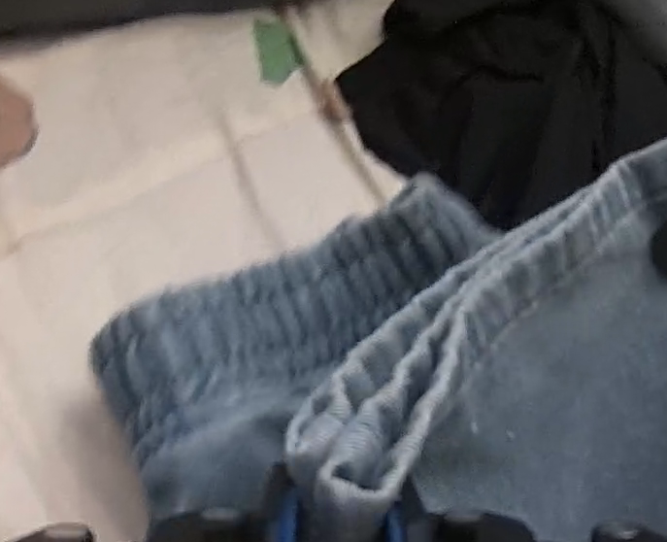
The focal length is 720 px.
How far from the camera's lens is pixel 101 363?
0.693ft

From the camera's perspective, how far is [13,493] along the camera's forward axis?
21.3cm

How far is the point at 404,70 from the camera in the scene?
415 mm

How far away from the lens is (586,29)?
0.44m

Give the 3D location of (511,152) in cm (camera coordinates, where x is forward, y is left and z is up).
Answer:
(40.4, -10.2, 6.8)

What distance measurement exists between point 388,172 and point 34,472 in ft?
0.80

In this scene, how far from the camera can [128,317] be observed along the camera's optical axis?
0.21 m

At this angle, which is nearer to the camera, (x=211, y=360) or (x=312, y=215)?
(x=211, y=360)

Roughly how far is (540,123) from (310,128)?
13.9 cm

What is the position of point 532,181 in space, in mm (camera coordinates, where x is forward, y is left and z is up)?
(390, -110, 51)

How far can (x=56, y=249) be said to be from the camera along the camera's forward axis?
274 millimetres

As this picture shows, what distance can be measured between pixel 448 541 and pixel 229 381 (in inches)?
4.47

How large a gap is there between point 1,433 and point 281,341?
0.336 feet

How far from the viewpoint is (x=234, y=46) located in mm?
398

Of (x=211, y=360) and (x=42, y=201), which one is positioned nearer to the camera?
(x=211, y=360)

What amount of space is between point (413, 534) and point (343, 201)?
0.27 m

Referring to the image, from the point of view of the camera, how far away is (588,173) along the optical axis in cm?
39.9

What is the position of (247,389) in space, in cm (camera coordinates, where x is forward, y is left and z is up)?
(20.3, 2.5, -3.4)

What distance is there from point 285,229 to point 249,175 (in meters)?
0.03

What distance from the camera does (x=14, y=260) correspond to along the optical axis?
26.2 centimetres
